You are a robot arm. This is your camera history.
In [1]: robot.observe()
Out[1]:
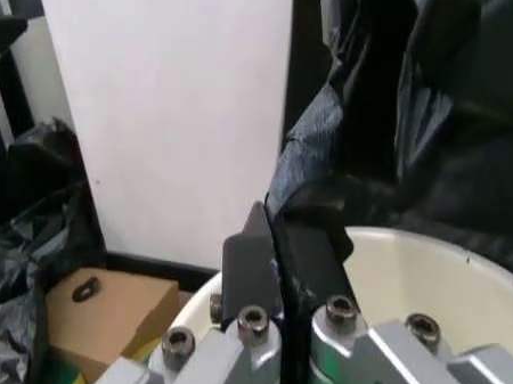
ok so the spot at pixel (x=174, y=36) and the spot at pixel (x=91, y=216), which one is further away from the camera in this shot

the spot at pixel (x=91, y=216)

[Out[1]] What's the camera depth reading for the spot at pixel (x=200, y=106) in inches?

approx. 25.8 inches

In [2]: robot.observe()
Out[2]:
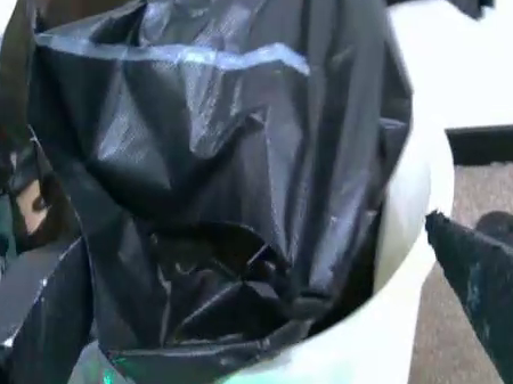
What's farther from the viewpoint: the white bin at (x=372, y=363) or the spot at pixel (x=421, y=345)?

the spot at pixel (x=421, y=345)

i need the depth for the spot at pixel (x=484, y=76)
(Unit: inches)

approx. 21.8 inches

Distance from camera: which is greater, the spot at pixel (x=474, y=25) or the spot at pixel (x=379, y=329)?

the spot at pixel (x=474, y=25)

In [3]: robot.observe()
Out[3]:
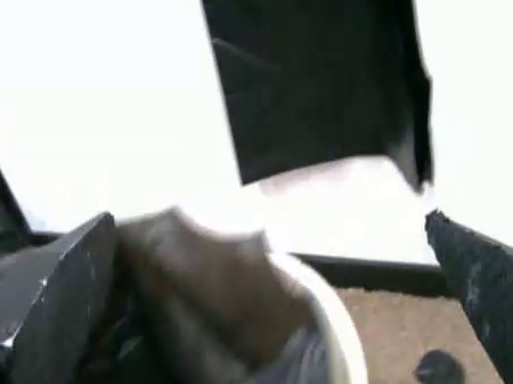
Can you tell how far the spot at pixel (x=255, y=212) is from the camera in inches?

approx. 26.8 inches

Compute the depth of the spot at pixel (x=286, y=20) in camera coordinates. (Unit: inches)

approx. 19.0 inches

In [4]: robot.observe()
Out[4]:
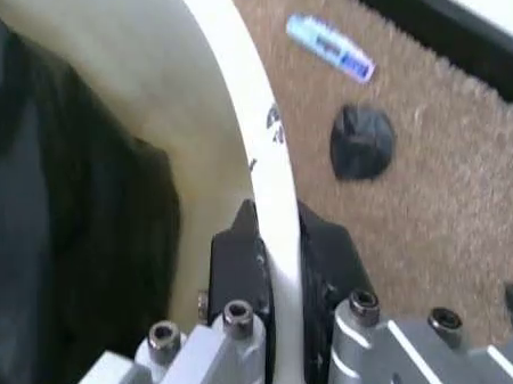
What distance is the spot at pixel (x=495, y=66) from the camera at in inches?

approx. 14.5 inches

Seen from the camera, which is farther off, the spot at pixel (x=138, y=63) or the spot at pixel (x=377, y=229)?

the spot at pixel (x=377, y=229)

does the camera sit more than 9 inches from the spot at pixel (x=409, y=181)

yes

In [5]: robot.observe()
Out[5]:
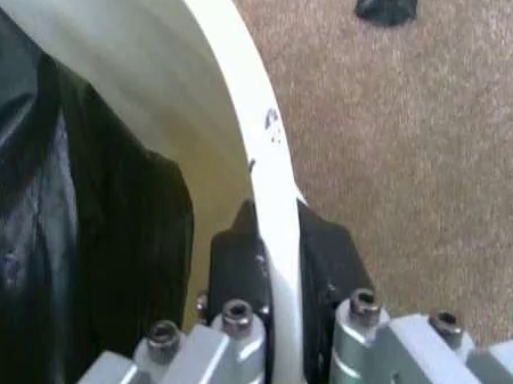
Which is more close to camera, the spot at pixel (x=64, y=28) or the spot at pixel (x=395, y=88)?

the spot at pixel (x=64, y=28)

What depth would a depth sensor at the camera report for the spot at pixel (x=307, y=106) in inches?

approx. 16.5 inches

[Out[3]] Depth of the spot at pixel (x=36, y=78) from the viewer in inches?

approx. 26.6 inches

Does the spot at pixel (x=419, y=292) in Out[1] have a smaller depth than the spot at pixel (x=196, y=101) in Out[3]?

yes

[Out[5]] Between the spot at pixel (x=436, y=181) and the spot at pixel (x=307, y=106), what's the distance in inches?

approx. 5.6 inches

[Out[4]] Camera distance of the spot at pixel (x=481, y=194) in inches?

approx. 14.6 inches

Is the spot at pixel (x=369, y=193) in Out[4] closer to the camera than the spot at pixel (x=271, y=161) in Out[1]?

yes

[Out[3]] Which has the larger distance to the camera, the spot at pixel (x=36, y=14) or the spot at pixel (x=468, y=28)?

the spot at pixel (x=36, y=14)

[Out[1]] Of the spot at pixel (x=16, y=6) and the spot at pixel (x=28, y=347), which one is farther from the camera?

the spot at pixel (x=16, y=6)

